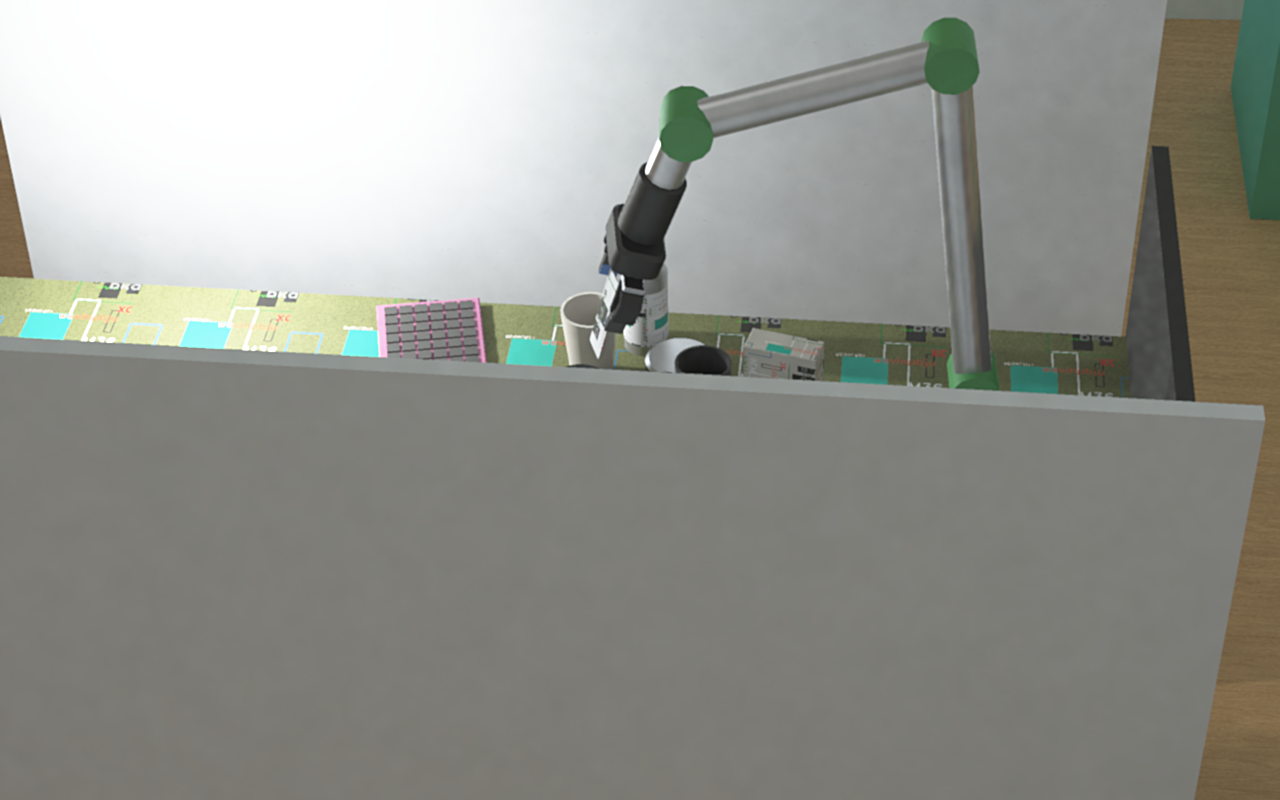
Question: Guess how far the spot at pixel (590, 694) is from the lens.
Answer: about 2.4 m

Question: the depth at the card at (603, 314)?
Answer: about 2.7 m

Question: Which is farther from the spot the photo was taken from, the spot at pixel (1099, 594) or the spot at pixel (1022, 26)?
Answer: the spot at pixel (1022, 26)

